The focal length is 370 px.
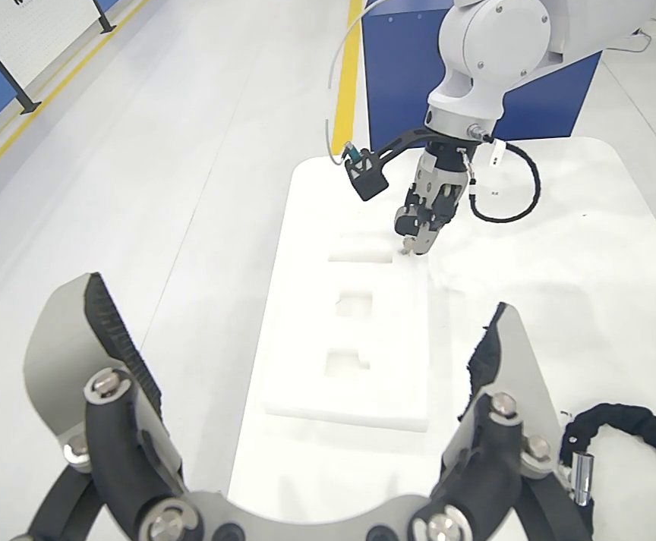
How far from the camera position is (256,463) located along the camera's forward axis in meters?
0.41

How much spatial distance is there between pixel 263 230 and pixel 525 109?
40.74 inches

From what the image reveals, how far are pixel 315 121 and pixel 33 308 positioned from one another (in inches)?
62.86

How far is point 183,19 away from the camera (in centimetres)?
330.6

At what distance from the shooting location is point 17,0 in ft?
8.49

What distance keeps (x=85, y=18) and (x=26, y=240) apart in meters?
2.86

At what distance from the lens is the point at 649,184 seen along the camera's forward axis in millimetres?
1406

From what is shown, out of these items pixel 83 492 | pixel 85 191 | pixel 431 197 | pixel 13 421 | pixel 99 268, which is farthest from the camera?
pixel 85 191

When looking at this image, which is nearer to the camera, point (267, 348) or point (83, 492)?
point (83, 492)

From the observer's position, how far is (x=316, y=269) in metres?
0.56

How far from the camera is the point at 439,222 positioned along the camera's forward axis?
453 mm

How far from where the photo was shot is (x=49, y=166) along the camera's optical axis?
2122 millimetres

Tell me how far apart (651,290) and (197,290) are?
1288mm

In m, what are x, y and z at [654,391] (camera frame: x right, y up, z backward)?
(0.379, -0.140, -0.412)

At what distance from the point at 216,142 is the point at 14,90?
6.751 ft

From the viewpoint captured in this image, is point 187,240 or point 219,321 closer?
point 219,321

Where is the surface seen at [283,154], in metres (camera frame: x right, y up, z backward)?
(-0.221, 0.574, -1.814)

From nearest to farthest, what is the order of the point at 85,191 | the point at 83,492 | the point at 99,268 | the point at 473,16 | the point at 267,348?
the point at 83,492 → the point at 473,16 → the point at 267,348 → the point at 99,268 → the point at 85,191

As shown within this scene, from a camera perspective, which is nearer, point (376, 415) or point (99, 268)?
point (376, 415)

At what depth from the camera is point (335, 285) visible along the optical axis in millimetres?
537

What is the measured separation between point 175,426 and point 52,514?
1152 mm

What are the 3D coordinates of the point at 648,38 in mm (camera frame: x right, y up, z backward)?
(1778, 1292, -1997)

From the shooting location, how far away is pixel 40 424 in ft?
3.60
